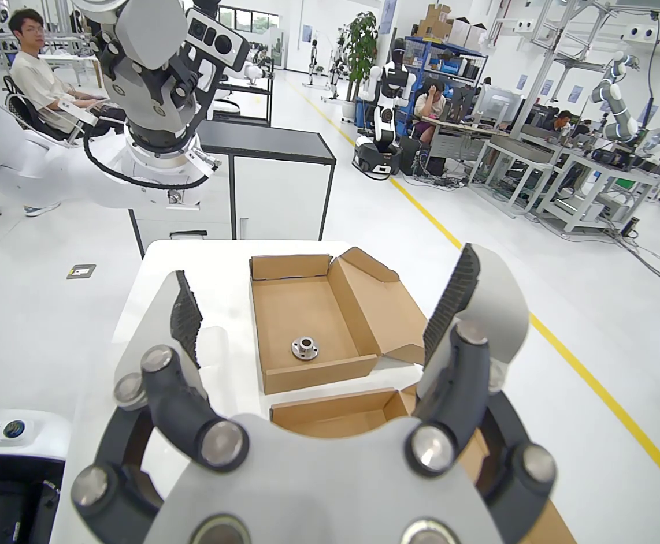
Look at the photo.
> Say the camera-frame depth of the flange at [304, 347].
Roughly 22.4 inches from the viewpoint.
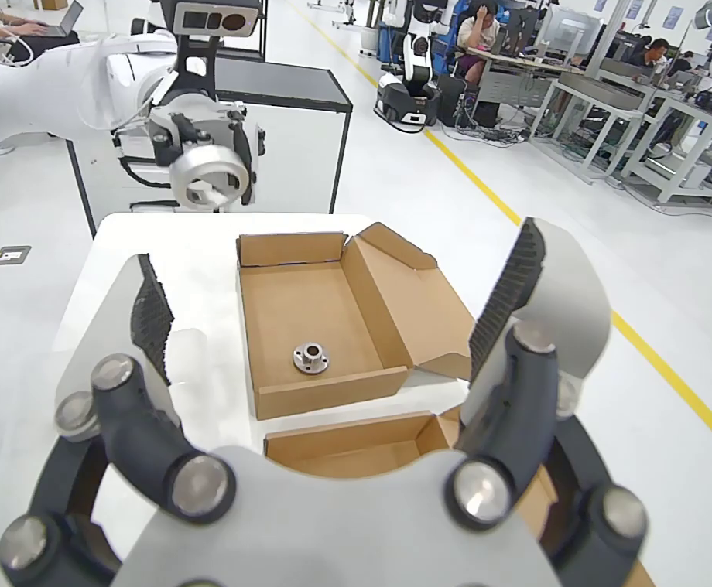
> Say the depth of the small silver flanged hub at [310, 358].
Roughly 22.8 inches from the viewpoint.
